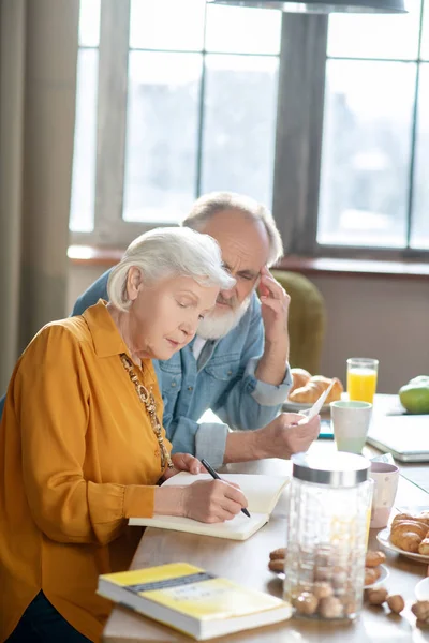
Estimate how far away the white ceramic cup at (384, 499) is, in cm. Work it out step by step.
Edges: (382, 461), (382, 528)
Real size ≈ 11.0 cm
Apparent size = 528 - 461 = 67 px
Focal length ≈ 1610 px
Depth = focal length · real size / apparent size = 1610 · 11.0 / 67 = 264.3 cm
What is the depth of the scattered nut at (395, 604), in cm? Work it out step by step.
Edges: (395, 594), (396, 614)
Real size ≈ 2.9 cm
Apparent size = √((396 - 395)² + (614 - 594)²) = 20 px
Depth = focal length · real size / apparent size = 1610 · 2.9 / 20 = 233.4 cm
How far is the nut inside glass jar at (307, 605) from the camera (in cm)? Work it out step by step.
Edges: (293, 604), (318, 604)
Real size ≈ 3.5 cm
Apparent size = 318 - 293 = 25 px
Depth = focal length · real size / apparent size = 1610 · 3.5 / 25 = 225.4 cm
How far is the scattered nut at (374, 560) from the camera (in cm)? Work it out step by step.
Edges: (365, 559), (385, 559)
Real size ≈ 3.1 cm
Apparent size = 385 - 365 = 20 px
Depth = focal length · real size / apparent size = 1610 · 3.1 / 20 = 249.6 cm
